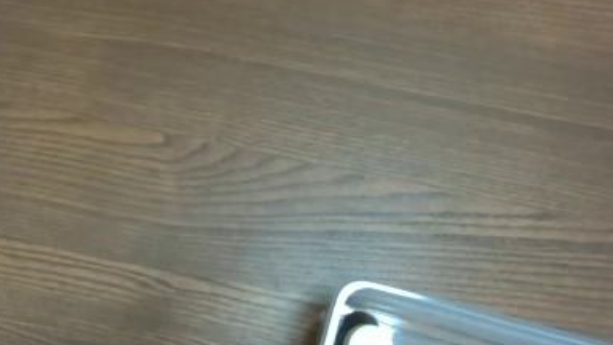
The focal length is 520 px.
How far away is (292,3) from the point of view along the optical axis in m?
0.526

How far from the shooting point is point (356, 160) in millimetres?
489

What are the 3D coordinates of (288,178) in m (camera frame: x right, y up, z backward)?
(-0.018, -0.006, -0.475)

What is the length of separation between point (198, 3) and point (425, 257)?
1.059 feet

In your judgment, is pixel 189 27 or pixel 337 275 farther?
pixel 189 27

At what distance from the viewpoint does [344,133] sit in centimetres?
49.5

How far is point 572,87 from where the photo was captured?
543 mm

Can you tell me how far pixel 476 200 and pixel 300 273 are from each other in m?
0.179

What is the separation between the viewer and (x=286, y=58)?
1.668 feet

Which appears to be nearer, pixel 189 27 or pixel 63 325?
pixel 63 325

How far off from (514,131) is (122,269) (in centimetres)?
38.8

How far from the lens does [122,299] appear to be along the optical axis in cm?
42.3

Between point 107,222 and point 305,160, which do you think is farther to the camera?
point 305,160

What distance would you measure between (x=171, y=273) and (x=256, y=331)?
0.088m

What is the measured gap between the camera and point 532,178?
1.671 feet

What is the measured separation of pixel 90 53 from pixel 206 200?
180mm

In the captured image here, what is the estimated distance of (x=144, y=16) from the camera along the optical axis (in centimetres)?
50.0

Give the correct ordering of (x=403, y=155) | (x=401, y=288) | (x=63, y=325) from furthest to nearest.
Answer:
1. (x=403, y=155)
2. (x=401, y=288)
3. (x=63, y=325)

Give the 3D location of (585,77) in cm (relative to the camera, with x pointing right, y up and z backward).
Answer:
(27.6, 9.3, -54.8)

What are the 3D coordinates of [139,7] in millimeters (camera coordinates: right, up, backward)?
(-162, 158, -502)

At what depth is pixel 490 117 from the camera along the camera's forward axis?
1.709 ft

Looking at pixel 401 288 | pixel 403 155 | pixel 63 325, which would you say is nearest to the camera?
pixel 63 325

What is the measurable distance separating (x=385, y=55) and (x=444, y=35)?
0.065m
